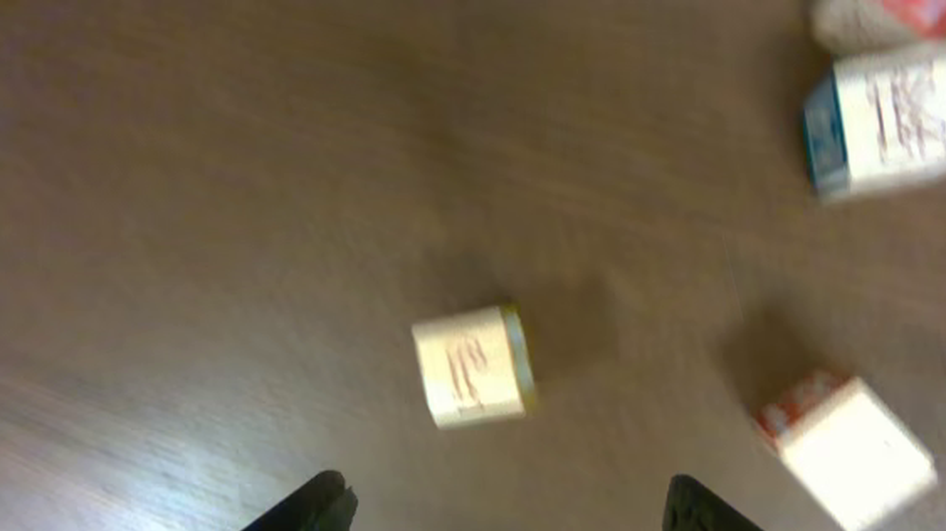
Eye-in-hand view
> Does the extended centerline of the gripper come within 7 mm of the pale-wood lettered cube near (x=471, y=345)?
No
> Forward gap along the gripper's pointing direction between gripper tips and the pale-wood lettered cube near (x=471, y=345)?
Approx. 0.082 m.
